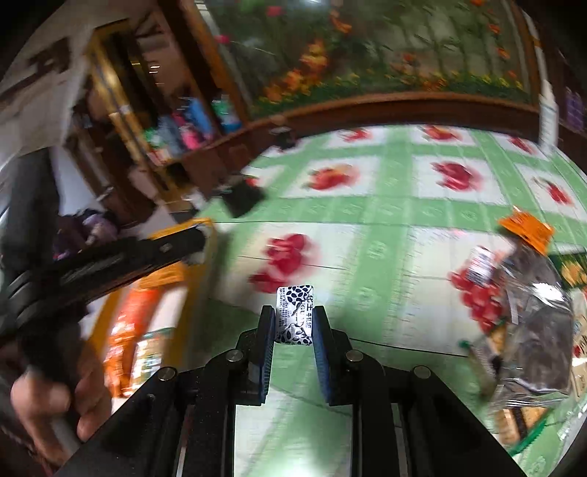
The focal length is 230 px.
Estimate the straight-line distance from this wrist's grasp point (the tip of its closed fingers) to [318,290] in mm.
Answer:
86

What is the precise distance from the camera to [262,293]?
0.234 metres

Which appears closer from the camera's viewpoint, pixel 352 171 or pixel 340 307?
pixel 340 307

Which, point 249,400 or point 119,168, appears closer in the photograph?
point 249,400

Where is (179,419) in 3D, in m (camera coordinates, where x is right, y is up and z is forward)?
(-0.034, -0.051, 0.049)

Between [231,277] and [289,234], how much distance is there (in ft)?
0.296

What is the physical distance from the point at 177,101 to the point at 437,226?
2082mm

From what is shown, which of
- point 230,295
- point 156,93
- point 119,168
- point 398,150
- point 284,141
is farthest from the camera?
point 119,168

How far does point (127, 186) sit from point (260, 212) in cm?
377.4

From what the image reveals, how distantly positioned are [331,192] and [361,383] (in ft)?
0.972

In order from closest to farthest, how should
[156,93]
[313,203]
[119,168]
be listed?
[313,203] < [156,93] < [119,168]

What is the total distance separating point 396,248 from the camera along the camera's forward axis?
0.211 metres

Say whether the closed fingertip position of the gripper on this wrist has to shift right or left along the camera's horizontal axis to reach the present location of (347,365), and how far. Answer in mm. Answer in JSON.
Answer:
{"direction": "right", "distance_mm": 20}

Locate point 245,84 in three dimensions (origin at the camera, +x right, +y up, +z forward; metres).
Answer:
(-0.277, 1.063, 1.106)

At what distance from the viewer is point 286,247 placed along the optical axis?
0.271 meters

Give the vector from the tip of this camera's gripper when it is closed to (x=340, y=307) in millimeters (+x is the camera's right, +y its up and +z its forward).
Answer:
(43, -11, 61)

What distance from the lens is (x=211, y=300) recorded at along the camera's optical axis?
0.831ft

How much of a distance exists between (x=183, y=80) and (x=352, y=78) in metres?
1.409

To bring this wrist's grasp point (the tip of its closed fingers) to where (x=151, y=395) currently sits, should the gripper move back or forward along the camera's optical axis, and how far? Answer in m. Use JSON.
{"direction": "back", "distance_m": 0.079}

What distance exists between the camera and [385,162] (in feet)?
1.103

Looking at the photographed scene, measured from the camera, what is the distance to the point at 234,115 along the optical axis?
1232mm

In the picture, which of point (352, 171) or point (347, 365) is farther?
point (352, 171)

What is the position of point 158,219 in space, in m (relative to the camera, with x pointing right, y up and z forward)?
(-1.960, 0.506, 2.922)

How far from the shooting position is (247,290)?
244mm

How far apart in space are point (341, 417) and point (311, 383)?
0.119ft

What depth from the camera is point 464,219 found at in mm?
198

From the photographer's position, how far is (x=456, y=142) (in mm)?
313
